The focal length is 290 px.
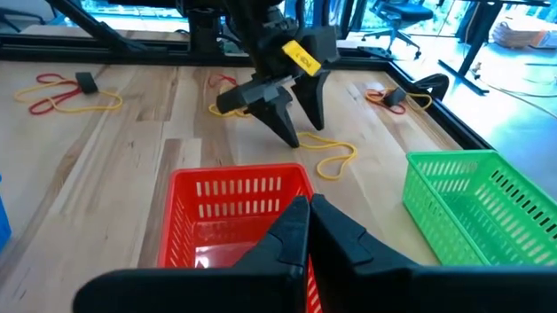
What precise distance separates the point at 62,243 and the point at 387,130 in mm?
402

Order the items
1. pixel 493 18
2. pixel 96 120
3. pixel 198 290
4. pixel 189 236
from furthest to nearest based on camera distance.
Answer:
pixel 493 18 > pixel 96 120 > pixel 189 236 > pixel 198 290

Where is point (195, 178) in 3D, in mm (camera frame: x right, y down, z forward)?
(-69, 19, 244)

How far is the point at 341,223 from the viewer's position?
0.257 ft

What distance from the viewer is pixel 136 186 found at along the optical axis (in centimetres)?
29.7

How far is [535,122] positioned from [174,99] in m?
2.933

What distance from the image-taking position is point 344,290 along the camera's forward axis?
0.204ft

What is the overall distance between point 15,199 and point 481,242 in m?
0.449

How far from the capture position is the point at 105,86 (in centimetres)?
44.7

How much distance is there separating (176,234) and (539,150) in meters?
2.616

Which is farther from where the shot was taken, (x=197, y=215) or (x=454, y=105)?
(x=454, y=105)

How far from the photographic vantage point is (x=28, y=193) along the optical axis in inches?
10.93

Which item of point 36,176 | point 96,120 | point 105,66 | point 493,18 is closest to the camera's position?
point 36,176

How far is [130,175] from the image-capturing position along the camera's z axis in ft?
1.015

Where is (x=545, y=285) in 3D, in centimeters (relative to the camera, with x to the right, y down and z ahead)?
(3.2, 1.6, 3.4)

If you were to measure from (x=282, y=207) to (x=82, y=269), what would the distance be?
171mm

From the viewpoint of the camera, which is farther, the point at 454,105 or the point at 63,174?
the point at 454,105

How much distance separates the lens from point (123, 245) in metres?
0.246

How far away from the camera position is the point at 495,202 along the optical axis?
299 millimetres

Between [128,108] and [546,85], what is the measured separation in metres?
3.988

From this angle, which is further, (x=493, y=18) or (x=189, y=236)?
(x=493, y=18)

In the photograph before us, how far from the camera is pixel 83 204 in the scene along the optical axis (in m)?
0.275

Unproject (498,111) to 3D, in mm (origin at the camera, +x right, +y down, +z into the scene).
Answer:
(1872, -384, 2395)
